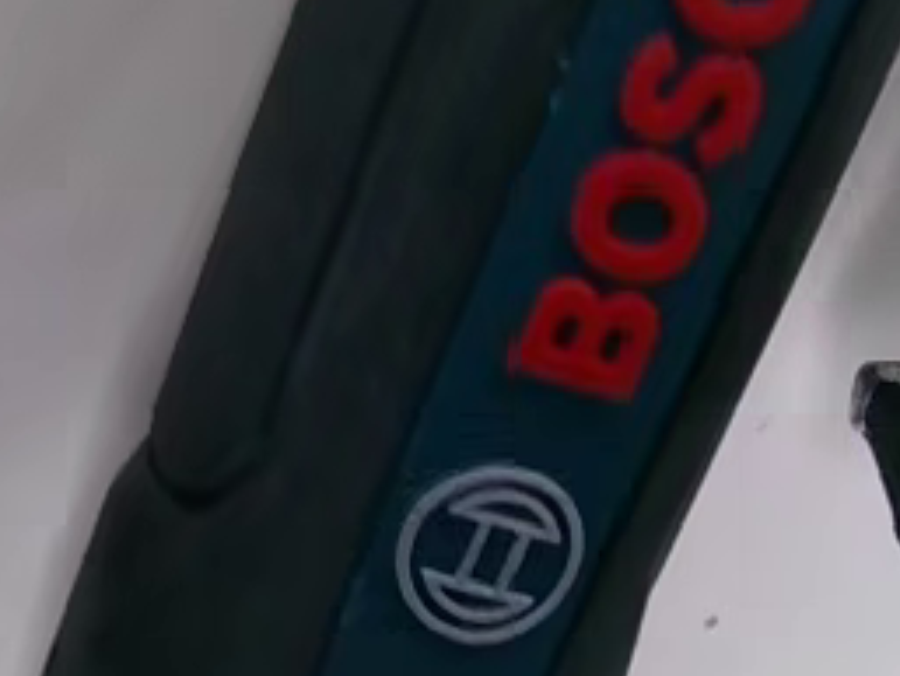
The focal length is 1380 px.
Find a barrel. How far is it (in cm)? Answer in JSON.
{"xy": [642, 218], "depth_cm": 7.7}
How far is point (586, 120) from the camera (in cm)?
7.6
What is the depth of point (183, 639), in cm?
8.9
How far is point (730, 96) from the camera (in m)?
0.076
